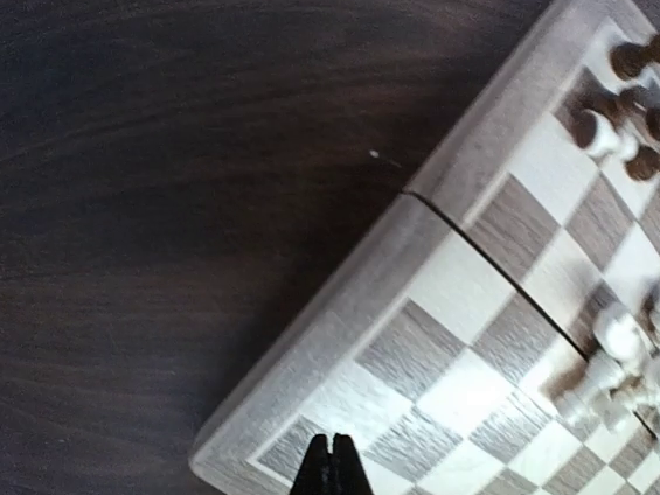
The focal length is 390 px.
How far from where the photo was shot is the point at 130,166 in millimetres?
148

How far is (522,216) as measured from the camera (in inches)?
5.02

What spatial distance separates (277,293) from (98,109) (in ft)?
0.37

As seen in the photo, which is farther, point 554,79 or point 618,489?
point 618,489

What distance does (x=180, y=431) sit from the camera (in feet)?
0.54

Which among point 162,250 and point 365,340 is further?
point 162,250

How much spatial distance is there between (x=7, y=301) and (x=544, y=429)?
0.866 ft

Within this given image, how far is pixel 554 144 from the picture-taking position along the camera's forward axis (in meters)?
0.12

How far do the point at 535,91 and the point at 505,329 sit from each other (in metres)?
0.09

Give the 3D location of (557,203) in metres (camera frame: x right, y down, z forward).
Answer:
(0.084, -0.016, 0.128)

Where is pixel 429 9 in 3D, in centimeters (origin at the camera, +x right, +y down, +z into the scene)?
(4.2, -10.0, 14.2)

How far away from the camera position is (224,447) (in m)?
0.14

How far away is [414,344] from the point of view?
0.437ft

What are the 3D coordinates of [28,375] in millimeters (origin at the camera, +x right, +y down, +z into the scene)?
(-160, 68, 160)

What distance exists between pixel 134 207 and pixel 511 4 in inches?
7.42

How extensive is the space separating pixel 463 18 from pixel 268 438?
0.623 ft

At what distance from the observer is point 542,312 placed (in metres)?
0.13

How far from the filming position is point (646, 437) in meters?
0.15

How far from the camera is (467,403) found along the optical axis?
5.41 inches

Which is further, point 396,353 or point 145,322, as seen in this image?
point 145,322

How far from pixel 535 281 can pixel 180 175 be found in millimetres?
143
